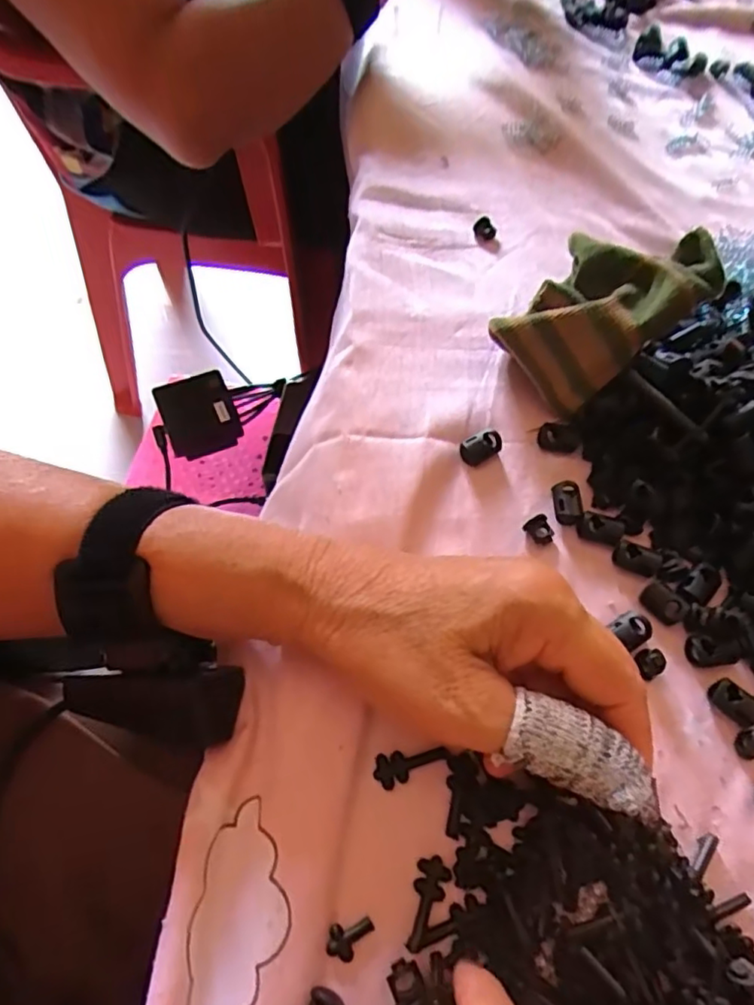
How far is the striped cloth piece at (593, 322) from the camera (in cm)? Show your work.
Opposite edges: (528, 378), (707, 230)
True span ≈ 12.0 cm
Span in pixels = √((707 - 528)² + (378 - 230)²) = 232 px
Focal length ≈ 600 px
Depth = focal length · true span / span in pixels = 600 · 12.0 / 232 = 31.0 cm
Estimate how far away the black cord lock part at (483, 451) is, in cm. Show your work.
Opposite edges: (461, 458), (501, 437)
True span ≈ 2.3 cm
Span in pixels = √((501 - 461)² + (458 - 437)²) = 45 px
Depth = focal length · true span / span in pixels = 600 · 2.3 / 45 = 30.7 cm
